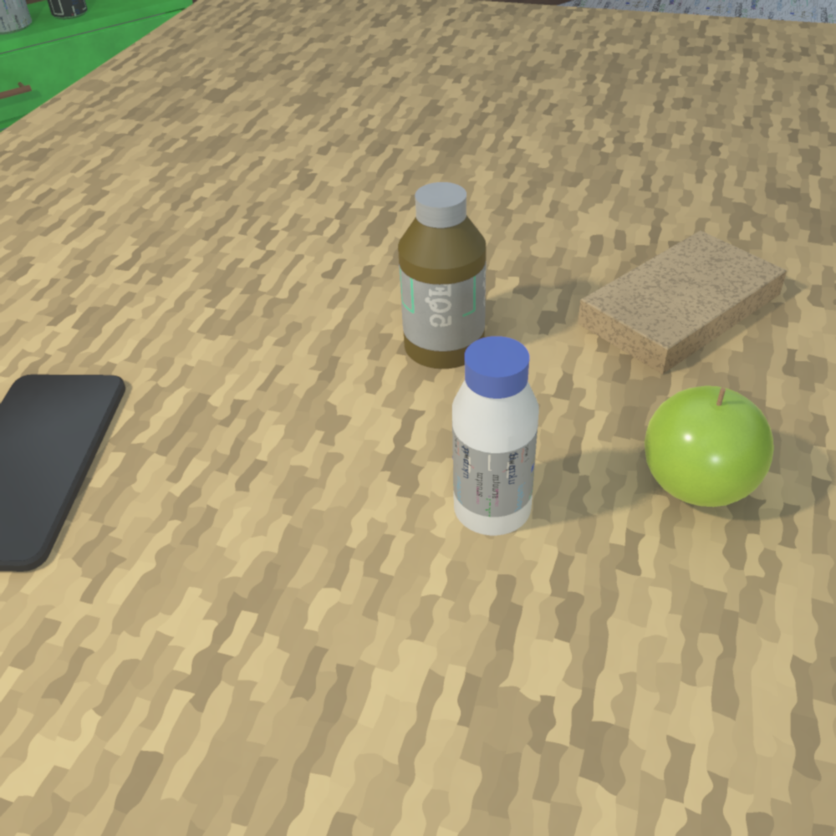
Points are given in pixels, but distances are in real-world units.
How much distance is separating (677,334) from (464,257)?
14.5 cm

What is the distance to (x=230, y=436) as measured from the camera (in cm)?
51.4

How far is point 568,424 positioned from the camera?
1.675ft

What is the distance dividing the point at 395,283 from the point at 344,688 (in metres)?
0.324

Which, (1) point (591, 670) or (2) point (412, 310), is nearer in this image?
(1) point (591, 670)

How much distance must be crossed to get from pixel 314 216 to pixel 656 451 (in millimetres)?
380

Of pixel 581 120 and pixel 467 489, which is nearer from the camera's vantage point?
pixel 467 489

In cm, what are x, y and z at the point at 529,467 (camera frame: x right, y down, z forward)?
(5.6, 2.5, 42.8)

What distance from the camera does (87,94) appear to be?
0.904 metres

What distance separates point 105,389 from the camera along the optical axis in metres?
0.538

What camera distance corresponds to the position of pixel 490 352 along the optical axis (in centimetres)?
39.7

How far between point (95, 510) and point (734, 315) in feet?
1.363

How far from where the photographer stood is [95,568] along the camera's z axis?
44.5cm

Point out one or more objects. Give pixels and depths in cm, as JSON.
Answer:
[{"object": "bottle", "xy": [494, 437], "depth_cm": 40.2}, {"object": "phone", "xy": [48, 456], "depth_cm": 49.6}]

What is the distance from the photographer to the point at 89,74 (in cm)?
94.5

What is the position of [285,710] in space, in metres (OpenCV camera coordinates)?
(-0.059, 0.131, 0.383)

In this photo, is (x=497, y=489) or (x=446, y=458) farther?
(x=446, y=458)

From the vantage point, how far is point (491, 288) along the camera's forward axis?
616mm
